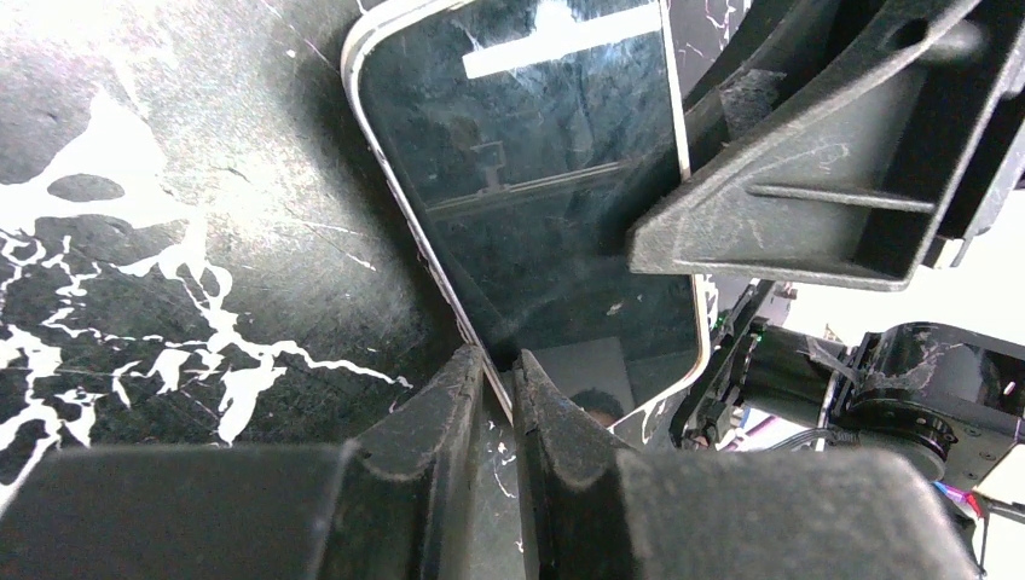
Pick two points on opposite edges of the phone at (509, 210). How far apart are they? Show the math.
Physical size ≈ 6.9 cm
Edge pixels: (410, 223), (671, 189)
Apparent size = √((671 - 410)² + (223 - 189)²) = 263 px
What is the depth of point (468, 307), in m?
0.137
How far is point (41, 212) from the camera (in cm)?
8.1
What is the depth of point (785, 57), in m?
0.152
